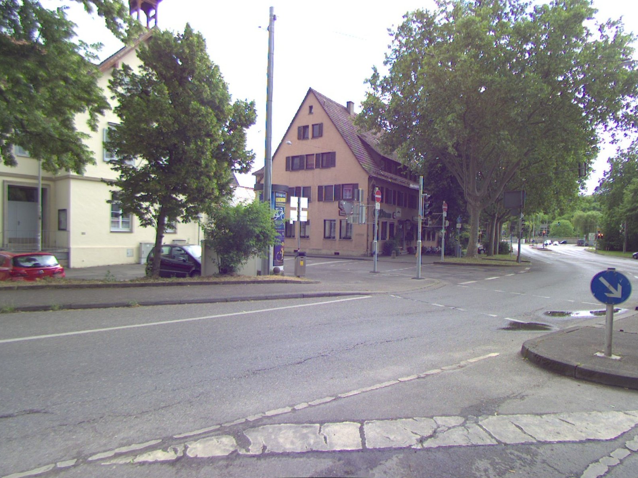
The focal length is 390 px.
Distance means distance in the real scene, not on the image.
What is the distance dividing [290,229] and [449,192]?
1484 cm

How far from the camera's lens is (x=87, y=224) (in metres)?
21.1

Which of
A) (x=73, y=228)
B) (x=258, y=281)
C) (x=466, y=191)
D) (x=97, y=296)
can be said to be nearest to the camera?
(x=97, y=296)

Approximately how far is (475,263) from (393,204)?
1340 centimetres

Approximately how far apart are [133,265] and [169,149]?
1161 cm

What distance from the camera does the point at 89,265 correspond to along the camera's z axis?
818 inches

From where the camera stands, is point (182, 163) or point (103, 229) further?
point (103, 229)

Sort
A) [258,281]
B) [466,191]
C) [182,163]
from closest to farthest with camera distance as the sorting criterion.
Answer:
1. [182,163]
2. [258,281]
3. [466,191]

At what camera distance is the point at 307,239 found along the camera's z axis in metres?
35.6

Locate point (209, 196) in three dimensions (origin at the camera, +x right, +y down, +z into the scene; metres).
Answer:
(-3.18, -1.19, 11.51)

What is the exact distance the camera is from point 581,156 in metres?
27.7

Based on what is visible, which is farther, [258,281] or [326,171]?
[326,171]

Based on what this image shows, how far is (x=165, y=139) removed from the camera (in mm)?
10027

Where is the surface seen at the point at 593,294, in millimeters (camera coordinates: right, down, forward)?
(3468, 676, 4889)

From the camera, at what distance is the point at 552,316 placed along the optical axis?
807cm

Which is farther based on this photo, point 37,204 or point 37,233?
point 37,204

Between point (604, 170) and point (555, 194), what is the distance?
49.2 metres

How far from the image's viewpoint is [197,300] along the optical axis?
8.66 m

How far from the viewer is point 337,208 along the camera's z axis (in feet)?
107

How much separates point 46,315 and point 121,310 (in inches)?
45.6

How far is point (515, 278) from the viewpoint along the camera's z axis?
1611 centimetres

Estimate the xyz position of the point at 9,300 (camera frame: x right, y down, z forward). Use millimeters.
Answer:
(-5791, 1109, 7445)

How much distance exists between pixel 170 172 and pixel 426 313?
23.4ft
